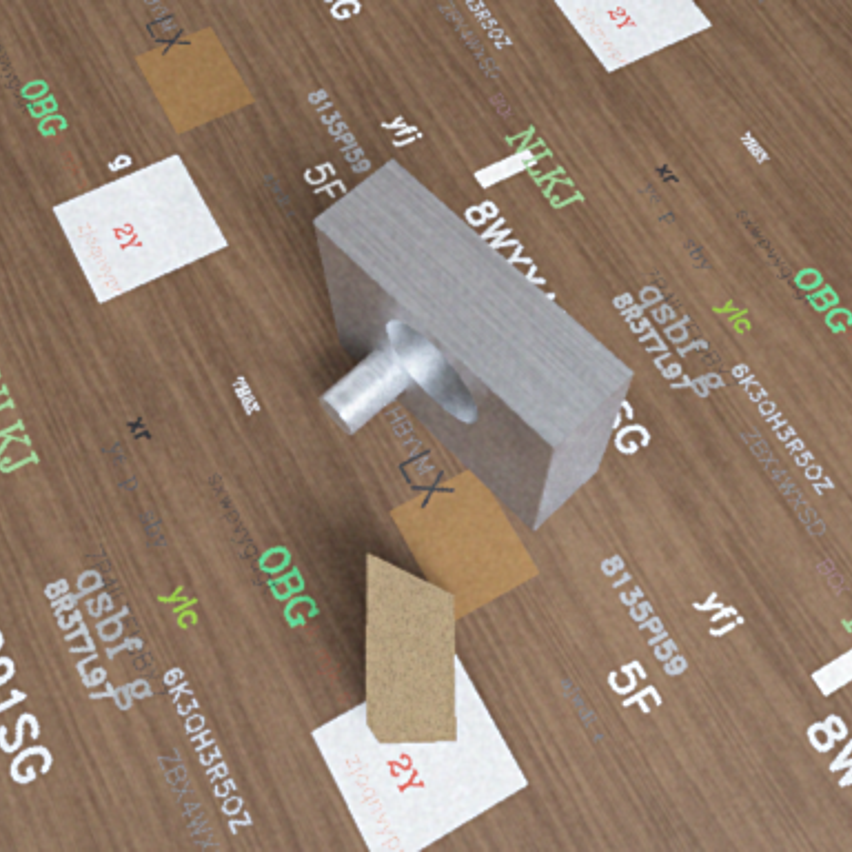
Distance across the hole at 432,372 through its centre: 4.3 centimeters
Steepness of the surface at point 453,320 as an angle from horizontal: 0 degrees
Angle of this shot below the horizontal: 68 degrees
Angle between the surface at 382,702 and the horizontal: 66 degrees
